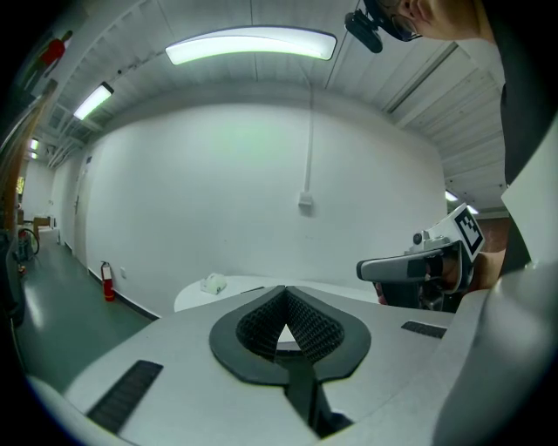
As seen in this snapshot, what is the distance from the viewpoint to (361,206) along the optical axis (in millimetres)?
940

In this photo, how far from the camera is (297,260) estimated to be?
0.906 metres

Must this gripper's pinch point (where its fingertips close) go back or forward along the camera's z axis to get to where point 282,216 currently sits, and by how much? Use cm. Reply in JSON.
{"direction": "forward", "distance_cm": 79.9}

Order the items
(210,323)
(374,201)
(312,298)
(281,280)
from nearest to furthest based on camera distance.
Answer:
1. (210,323)
2. (312,298)
3. (281,280)
4. (374,201)

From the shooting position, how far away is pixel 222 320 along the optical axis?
0.199 ft

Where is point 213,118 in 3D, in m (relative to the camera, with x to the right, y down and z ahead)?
(-0.600, -0.911, 0.902)

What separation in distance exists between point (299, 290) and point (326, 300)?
0.026 meters

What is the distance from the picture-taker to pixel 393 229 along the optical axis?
95.1cm

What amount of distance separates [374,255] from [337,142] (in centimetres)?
98.4

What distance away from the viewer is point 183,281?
33.73 inches

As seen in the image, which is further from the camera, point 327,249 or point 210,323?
point 327,249

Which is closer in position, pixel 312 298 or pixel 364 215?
pixel 312 298

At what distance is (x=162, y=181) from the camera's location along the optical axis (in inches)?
34.21

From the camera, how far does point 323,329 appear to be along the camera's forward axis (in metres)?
0.064

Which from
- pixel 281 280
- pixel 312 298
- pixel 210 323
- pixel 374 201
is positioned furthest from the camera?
pixel 374 201

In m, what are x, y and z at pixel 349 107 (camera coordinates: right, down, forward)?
(0.664, -1.135, 0.966)

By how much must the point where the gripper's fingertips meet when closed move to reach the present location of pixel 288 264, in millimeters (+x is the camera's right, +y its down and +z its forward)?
(38, 243, 792)

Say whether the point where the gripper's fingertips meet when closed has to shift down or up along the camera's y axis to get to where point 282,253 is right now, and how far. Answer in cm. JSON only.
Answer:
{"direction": "down", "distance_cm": 16.6}

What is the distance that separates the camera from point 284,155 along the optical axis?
0.921 metres

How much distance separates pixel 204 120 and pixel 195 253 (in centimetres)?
113.8

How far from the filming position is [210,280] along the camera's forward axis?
559mm

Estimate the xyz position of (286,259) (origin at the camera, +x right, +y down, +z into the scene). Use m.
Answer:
(0.033, 0.258, 0.902)

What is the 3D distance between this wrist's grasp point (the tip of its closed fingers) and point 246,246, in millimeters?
829

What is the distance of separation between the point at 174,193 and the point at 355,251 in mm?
1492

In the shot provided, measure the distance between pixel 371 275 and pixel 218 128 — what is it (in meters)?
1.313

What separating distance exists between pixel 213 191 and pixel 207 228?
0.909 ft

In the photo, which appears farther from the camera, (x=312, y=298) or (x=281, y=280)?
(x=281, y=280)
